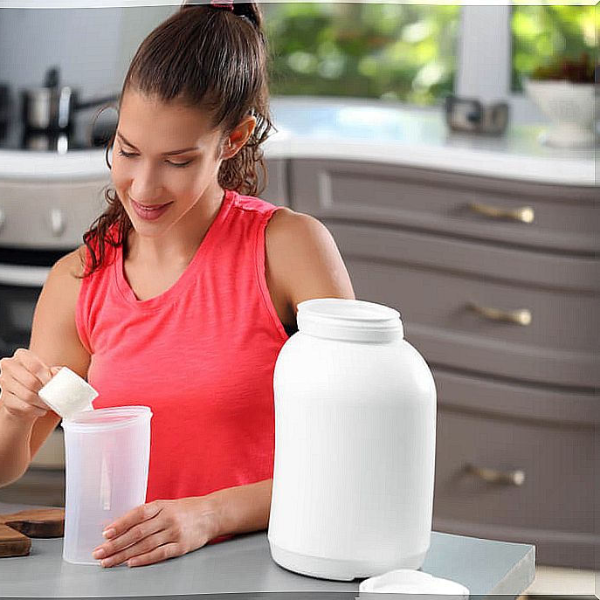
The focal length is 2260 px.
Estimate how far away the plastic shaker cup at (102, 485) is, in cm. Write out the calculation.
Edges: (96, 409), (94, 564)
Real size ≈ 16.8 cm
Apparent size = √((96 - 94)² + (564 - 409)²) = 155 px
Distance = focal length × real size / apparent size = 2260 × 16.8 / 155 = 245.0 cm
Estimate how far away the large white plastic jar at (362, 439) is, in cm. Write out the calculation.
Edges: (357, 299), (346, 582)
Real size ≈ 29.3 cm
Apparent size = √((357 - 346)² + (582 - 299)²) = 283 px
Distance = focal length × real size / apparent size = 2260 × 29.3 / 283 = 234.0 cm
